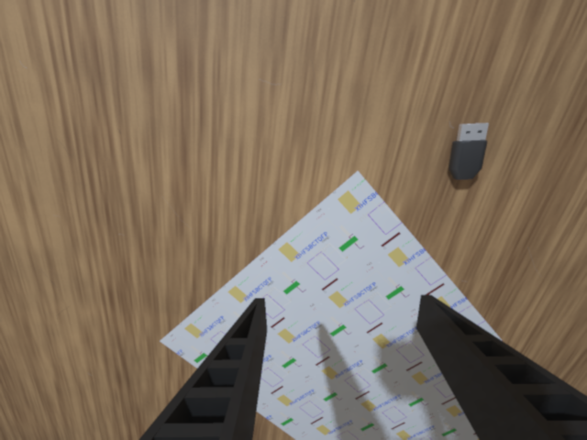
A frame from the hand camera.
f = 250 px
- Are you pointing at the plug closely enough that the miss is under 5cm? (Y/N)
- N
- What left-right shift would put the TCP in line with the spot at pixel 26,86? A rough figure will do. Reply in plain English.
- It's 18cm left.
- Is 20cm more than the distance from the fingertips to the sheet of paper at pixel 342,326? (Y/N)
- Y
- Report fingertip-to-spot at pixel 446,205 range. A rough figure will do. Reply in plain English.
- Close to 11cm.
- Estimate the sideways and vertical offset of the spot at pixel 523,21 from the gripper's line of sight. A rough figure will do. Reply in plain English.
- About 9cm right and 13cm up.
